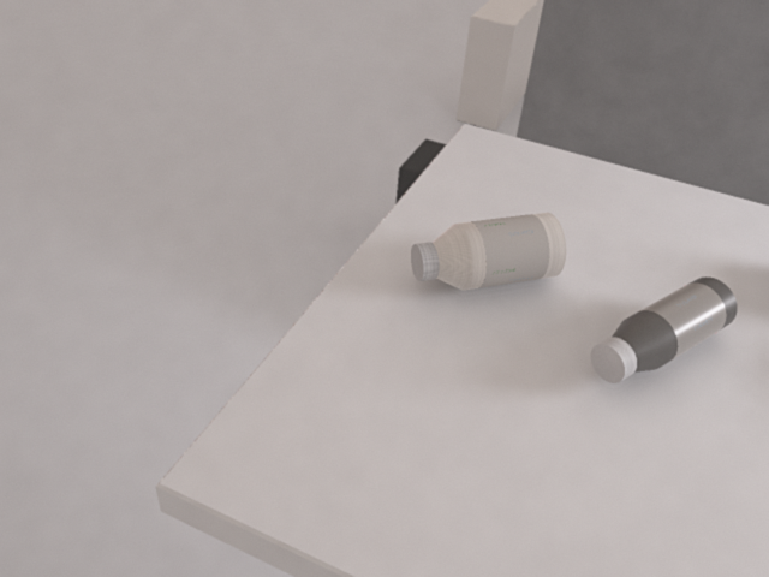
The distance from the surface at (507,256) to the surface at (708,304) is 15.2 centimeters.
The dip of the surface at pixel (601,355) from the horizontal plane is 90 deg.
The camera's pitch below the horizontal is 40 deg.
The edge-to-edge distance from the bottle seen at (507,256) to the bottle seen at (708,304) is 7.1 centimeters.
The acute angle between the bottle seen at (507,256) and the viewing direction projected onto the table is 70 deg.
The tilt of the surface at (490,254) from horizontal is 53 deg.
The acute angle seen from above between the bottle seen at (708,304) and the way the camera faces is 50 deg.
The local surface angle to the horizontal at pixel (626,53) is 90 deg.
